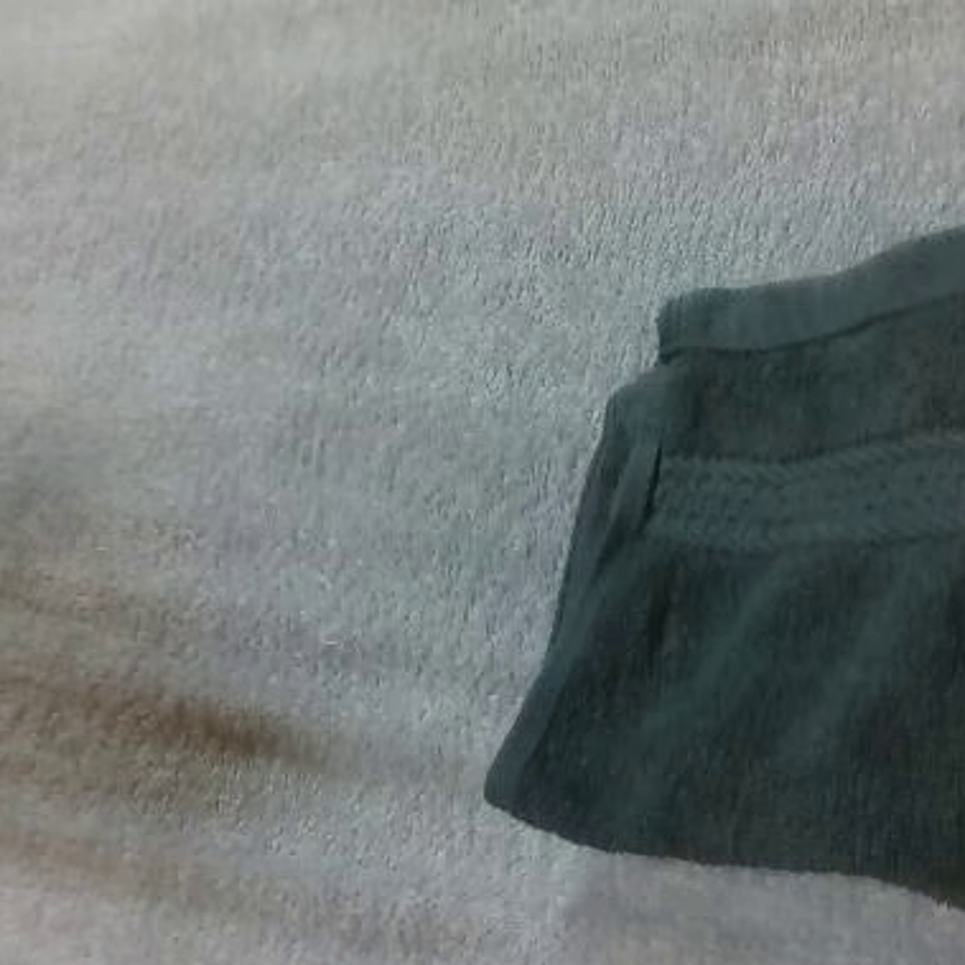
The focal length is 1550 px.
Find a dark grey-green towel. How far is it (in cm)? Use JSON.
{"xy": [844, 502], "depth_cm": 35.8}
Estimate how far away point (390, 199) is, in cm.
46.7
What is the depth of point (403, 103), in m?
0.472
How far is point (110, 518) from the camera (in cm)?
49.0
